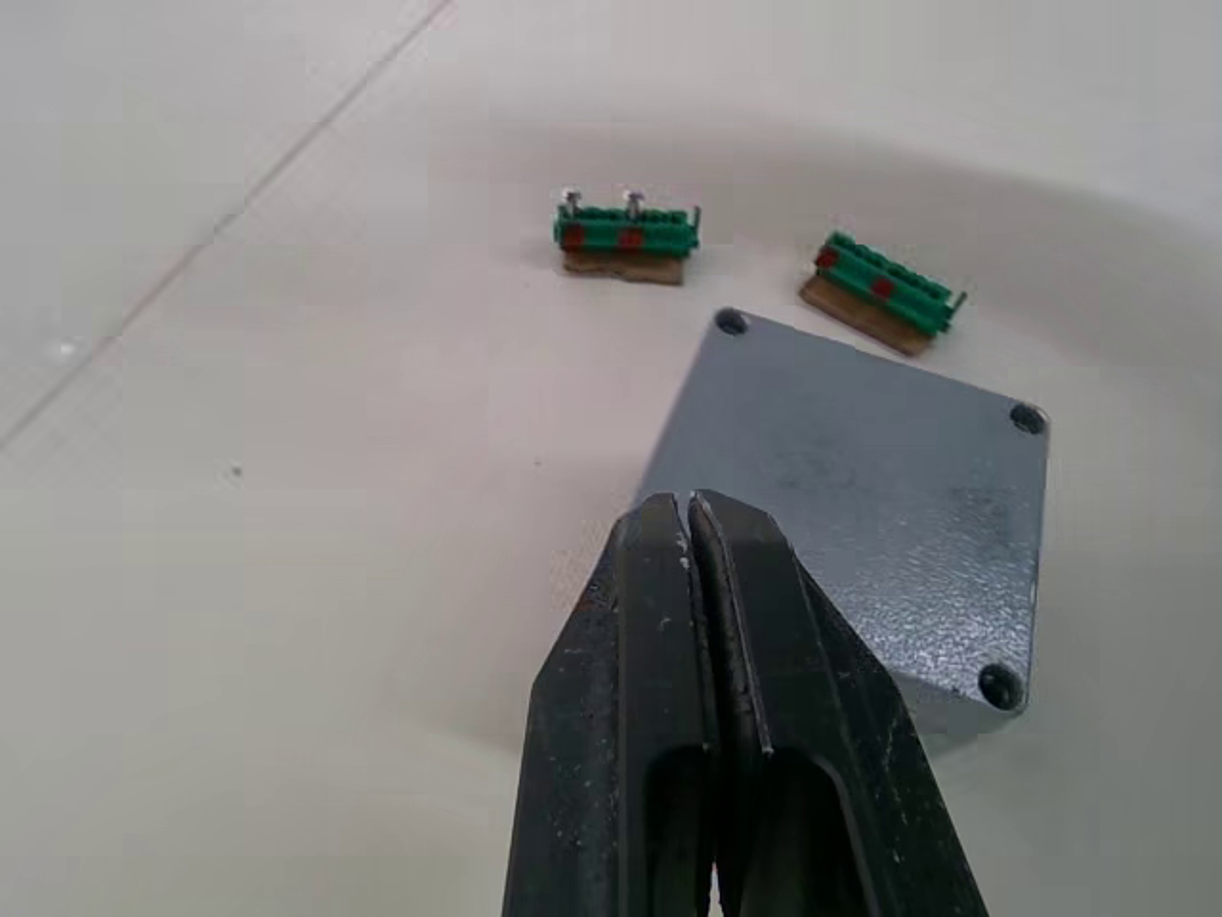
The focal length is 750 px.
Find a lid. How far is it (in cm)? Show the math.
Location: (860, 478)
Edges: (648, 468), (1035, 594)
Size in the image = sqrt((1035 - 648)^2 + (594 - 468)^2) = 407 px
Physical size ≈ 7.3 cm
Distance from the camera = focal length * physical size / size in the image = 750 * 7.3 / 407 = 13.5 cm
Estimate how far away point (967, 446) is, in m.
0.141
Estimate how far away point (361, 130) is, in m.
0.275
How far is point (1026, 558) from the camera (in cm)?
13.4
